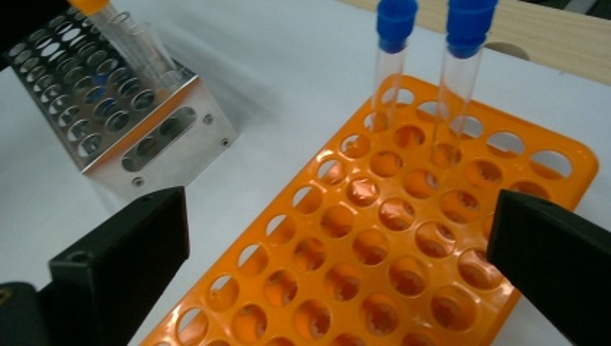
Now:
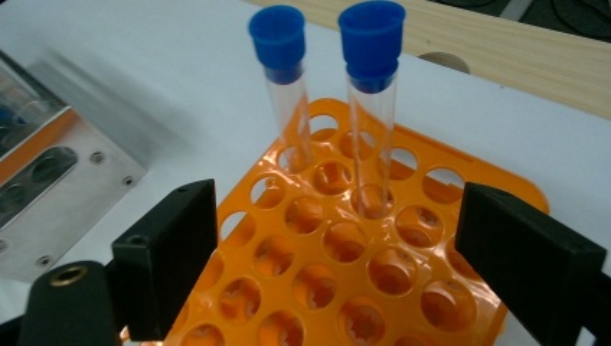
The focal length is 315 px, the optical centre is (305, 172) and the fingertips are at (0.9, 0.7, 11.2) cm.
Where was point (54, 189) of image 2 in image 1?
[177, 141]
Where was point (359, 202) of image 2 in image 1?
[430, 158]
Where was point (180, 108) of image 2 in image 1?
[265, 86]
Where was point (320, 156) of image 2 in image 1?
[400, 120]
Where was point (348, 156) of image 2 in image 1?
[424, 120]
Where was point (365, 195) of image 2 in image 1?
[437, 151]
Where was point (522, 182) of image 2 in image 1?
[575, 143]
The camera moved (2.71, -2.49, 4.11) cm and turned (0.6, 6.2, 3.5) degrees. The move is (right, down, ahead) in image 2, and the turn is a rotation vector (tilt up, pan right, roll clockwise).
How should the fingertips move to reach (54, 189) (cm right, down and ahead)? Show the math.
In image 1: (177, 141)
Lens distortion: small
Corrected for the turn = (177, 141) rotated by (-0.6, -6.2, -3.5) degrees = (134, 152)
Parallax in x = 134 - 54 = 80 px
Pixels from centre = 134 - 305 = -171 px
Depth = (focal length * move right - pixels from centre * move ahead) / parallax = (315 * 2.71 - (-171) * 4.11) / 80 = (853.65 - (-702.81)) / 80 = 1556.46 / 80 = 19.5 cm
Right of the camera ~ -15.8 cm
Down from the camera ~ 1.1 cm
Offset = (right, down, depth) - fingertips = (-15.8, 1.1, 19.5) - (0.9, 0.7, 11.2) = (-16.7, 0.4, 8.3) cm
Would the fingertips close on that exact spot? no
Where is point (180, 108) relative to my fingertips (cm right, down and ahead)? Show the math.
In image 1: (265, 86)
Lens distortion: small
Corrected for the turn = (265, 86) rotated by (-0.6, -6.2, -3.5) degrees = (225, 91)
Parallax in x = 225 - 180 = 45 px
Pixels from centre = 225 - 305 = -80 px
Depth = (focal length * move right - pixels from centre * move ahead) / parallax = (315 * 2.71 - (-80) * 4.11) / 45 = (853.65 - (-328.8)) / 45 = 1182.45 / 45 = 26.3 cm
Right of the camera = (x - centre x) * depth / focal length = (180 - 305) * 26.3 / 315 = -10.4 cm
Down from the camera = (y - centre y) * depth / focal length = (108 - 172) * 26.3 / 315 = -5.3 cm
Offset = (right, down, depth) - fingertips = (-10.4, -5.3, 26.3) - (0.9, 0.7, 11.2) = (-11.3, -6.0, 15.1) cm
Would the fingertips close on that exact spot? no
